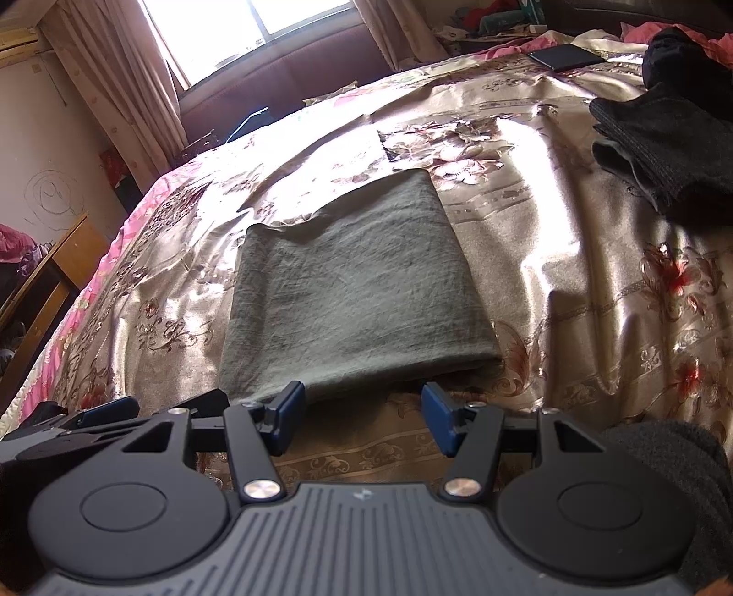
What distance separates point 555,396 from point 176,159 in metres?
2.463

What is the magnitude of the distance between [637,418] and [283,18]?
2.718 meters

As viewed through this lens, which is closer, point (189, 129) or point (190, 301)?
point (190, 301)

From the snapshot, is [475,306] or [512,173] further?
[512,173]

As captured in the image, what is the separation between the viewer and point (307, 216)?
1.391 feet

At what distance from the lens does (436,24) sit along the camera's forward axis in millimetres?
1513

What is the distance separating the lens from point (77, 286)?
1076 millimetres

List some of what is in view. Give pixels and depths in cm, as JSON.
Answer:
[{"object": "dark phone", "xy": [566, 56], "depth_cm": 60.7}]

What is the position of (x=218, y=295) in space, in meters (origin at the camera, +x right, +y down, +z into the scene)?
(-0.172, -0.015, 0.383)

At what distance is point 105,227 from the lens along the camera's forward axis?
1871 millimetres

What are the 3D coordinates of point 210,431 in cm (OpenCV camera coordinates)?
(-4.2, 3.5, 8.4)

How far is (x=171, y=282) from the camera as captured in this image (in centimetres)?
43.8

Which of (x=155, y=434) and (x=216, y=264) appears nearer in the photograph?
(x=155, y=434)

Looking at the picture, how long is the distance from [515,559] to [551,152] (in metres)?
0.375

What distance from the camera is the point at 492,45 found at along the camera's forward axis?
1.189m

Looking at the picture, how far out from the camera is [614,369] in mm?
173

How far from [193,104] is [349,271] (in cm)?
239.9

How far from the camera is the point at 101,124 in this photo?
1.627m
